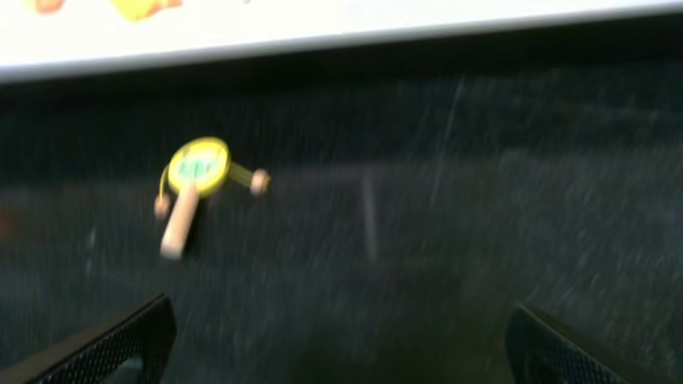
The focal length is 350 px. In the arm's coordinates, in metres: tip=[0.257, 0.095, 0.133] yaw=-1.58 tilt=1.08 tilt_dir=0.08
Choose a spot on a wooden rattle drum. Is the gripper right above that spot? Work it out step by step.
Wooden rattle drum: at (200, 165)
Going straight down, the gripper lands at: (372, 363)
Gap right in the image ~ -0.141 m
Gap up in the image ~ 0.151 m
Image right, in the arm's axes = (cos(yaw), sin(yaw)) = (cos(-1.58), sin(-1.58)) = (-0.009, -1.000)
Image up, in the arm's axes = (-sin(yaw), cos(yaw)) = (1.000, -0.009)
Move = gap right * image right + gap up * image up = -0.141 * (-0.009, -1.000) + 0.151 * (1.000, -0.009) = (0.152, 0.140) m
New position = tip + move = (0.257, 0.095) + (0.152, 0.140) = (0.409, 0.235) m
Distance to move = sqrt(0.152**2 + 0.140**2) = 0.207 m
Lined up (within 0.02 m)? 0.207 >= 0.02, so no
